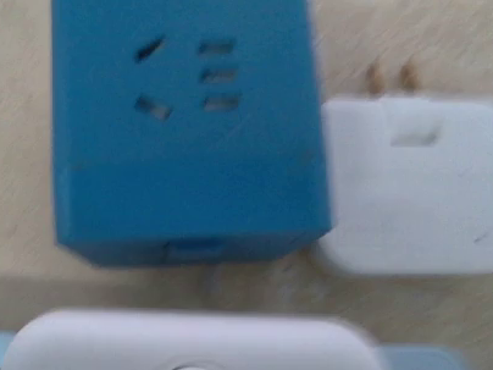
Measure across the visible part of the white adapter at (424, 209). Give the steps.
Physical span ≈ 5.6 cm
Endpoints: (424, 97), (424, 274)
Span in pixels = 274 - 97 = 177 px
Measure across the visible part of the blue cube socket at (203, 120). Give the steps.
Physical span ≈ 5.6 cm
Endpoints: (54, 126), (320, 117)
Span in pixels = sqrt((320 - 54)^2 + (126 - 117)^2) = 266 px
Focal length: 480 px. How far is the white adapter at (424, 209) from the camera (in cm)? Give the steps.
Depth = focal length * physical span / span in pixels = 480 * 5.6 / 177 = 15.2 cm
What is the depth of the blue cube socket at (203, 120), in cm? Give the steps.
Depth = focal length * physical span / span in pixels = 480 * 5.6 / 266 = 10.1 cm
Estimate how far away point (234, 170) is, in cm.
9.8
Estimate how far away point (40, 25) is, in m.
0.168
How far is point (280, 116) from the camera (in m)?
0.100
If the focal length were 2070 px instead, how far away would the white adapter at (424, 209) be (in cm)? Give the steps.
Depth = focal length * physical span / span in pixels = 2070 * 5.6 / 177 = 65.5 cm
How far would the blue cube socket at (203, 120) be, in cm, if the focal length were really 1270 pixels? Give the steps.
Depth = focal length * physical span / span in pixels = 1270 * 5.6 / 266 = 26.7 cm
